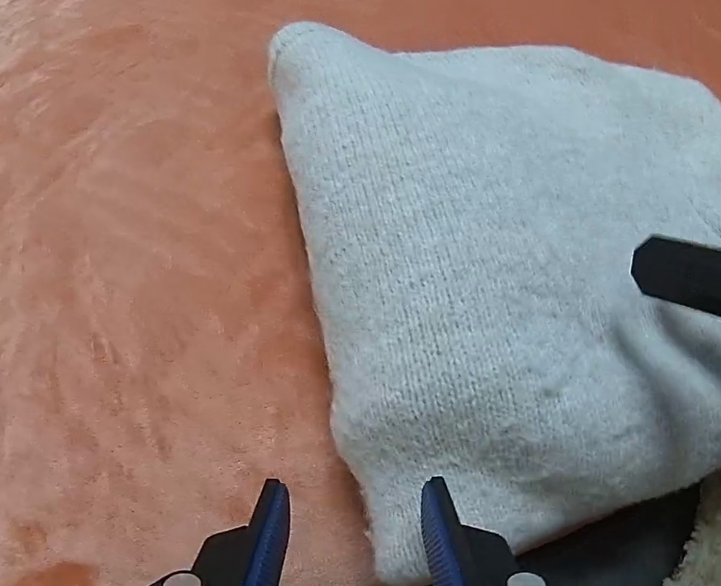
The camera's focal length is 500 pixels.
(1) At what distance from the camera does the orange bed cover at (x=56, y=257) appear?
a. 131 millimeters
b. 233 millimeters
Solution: b.
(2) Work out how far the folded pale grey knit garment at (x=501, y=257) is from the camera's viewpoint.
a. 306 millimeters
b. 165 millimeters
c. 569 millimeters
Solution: b.
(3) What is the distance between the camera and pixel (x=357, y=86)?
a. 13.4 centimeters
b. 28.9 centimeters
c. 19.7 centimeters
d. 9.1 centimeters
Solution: c.
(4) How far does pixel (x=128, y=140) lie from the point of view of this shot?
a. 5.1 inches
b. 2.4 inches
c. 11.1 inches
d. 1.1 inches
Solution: c.
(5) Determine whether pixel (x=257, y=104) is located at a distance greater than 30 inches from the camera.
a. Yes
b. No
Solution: b.
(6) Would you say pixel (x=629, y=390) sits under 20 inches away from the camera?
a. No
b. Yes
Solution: b.
